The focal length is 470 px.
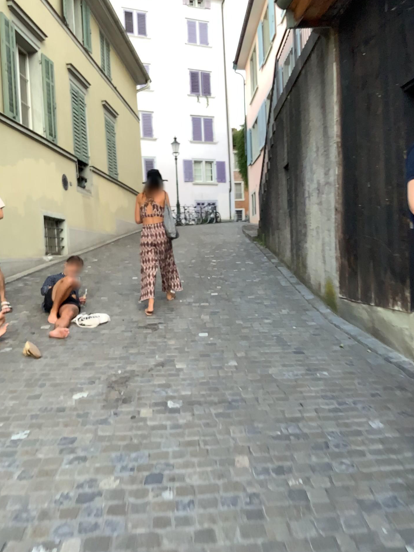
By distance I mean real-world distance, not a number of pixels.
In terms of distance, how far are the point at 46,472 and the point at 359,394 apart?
2.03m

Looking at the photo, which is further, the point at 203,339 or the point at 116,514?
the point at 203,339

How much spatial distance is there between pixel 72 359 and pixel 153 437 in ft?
4.90

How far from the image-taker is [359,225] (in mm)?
4423

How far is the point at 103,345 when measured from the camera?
422cm

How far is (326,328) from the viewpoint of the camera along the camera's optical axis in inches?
185

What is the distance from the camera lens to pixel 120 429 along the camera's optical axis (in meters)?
2.74

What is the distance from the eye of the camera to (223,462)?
7.84ft

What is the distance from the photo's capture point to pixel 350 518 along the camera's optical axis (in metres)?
1.95

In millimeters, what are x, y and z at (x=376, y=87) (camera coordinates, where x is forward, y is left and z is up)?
(3921, -1425, 1580)

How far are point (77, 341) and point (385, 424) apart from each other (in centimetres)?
275

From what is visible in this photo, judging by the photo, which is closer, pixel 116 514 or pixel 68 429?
pixel 116 514

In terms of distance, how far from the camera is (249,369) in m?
3.65

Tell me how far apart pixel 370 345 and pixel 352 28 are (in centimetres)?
298

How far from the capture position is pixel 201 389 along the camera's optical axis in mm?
3284

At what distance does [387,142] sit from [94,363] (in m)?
2.96

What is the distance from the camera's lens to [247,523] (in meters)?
1.94

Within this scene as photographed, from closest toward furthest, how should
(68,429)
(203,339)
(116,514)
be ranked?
1. (116,514)
2. (68,429)
3. (203,339)

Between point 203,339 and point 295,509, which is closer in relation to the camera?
point 295,509

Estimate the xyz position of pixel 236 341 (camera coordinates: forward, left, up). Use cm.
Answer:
(434, -27, -61)

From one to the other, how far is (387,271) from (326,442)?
6.32ft

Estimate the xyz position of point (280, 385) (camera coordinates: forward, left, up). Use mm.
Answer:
(3348, -523, -777)

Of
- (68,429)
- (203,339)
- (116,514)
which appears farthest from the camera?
(203,339)
